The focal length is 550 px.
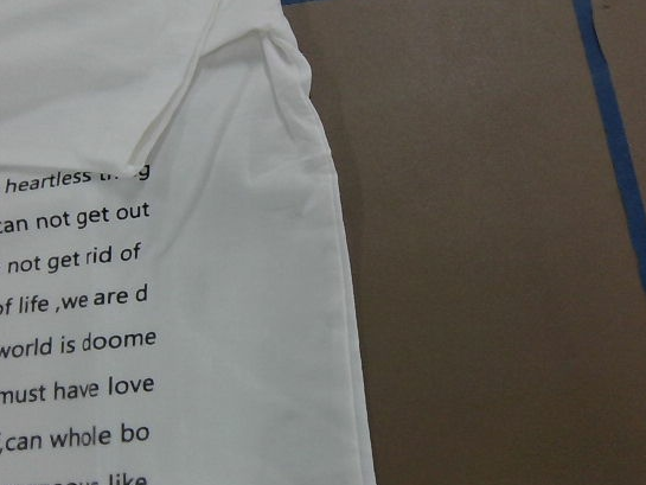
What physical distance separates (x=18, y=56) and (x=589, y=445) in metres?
0.371

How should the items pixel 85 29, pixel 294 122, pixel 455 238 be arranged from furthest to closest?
pixel 85 29, pixel 294 122, pixel 455 238

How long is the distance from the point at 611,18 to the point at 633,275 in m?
0.143

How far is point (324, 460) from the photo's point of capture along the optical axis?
25.4 cm

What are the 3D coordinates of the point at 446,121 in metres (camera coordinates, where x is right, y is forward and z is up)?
(0.066, 0.290, 0.064)

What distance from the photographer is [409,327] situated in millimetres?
265

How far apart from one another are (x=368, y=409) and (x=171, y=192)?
15.2 centimetres

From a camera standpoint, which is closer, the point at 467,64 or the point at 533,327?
the point at 533,327

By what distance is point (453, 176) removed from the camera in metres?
0.281

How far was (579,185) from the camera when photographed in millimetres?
272

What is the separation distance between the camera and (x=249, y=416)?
0.861ft

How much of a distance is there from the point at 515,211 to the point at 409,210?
0.172 feet

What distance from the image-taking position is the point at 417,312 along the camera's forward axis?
266 millimetres

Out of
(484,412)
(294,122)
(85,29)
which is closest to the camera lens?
(484,412)

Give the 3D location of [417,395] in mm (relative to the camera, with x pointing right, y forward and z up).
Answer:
(44, 257, -72)

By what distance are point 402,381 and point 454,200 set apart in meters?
0.094

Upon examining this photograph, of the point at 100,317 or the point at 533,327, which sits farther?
the point at 100,317

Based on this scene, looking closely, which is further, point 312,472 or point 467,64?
point 467,64

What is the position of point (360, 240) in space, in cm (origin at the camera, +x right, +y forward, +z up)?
(1.9, 27.9, 0.1)

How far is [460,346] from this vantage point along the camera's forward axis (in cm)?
26.0

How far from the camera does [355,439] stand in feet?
0.834

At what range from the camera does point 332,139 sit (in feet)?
0.968

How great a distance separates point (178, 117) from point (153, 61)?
4.1 centimetres
